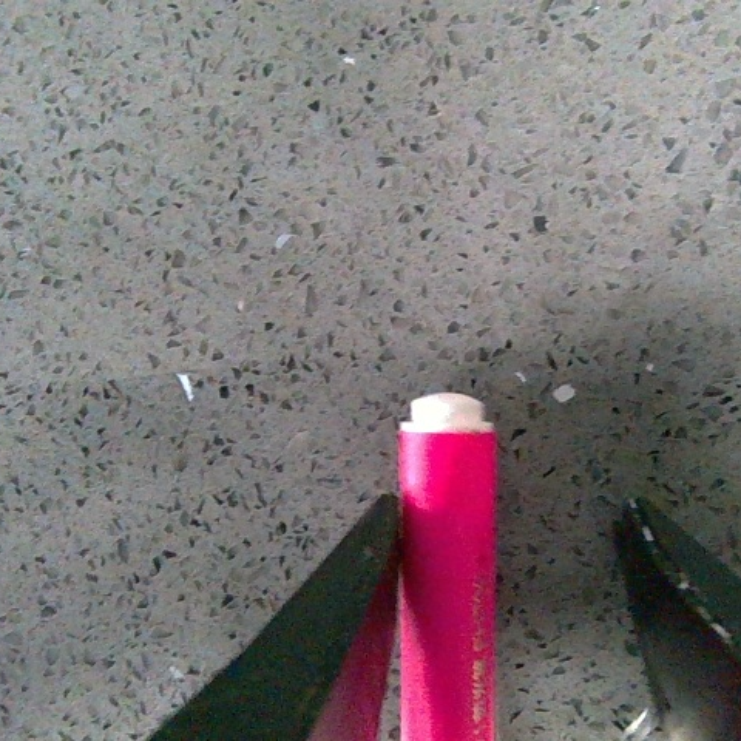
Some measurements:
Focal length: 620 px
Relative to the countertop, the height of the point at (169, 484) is 0.00 metres.
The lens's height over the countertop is 0.11 metres.
